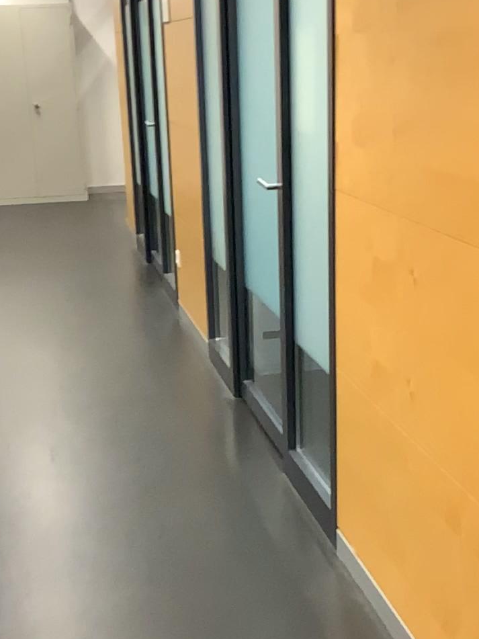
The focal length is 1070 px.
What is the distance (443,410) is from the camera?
7.26 feet

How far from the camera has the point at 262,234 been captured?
4152 millimetres

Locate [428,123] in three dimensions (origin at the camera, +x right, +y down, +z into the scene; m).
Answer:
(0.39, -0.40, 2.23)

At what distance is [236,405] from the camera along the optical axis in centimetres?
447

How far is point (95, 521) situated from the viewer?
344 centimetres

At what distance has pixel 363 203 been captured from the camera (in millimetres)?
2535

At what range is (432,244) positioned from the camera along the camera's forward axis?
2.24 meters

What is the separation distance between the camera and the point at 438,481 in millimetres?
2276

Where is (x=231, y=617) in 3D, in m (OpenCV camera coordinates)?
(-0.02, 0.80, 2.82)

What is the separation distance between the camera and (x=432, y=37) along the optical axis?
7.13 feet

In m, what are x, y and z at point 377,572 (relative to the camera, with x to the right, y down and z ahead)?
(0.37, 0.67, 2.78)

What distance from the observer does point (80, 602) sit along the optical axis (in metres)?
2.92
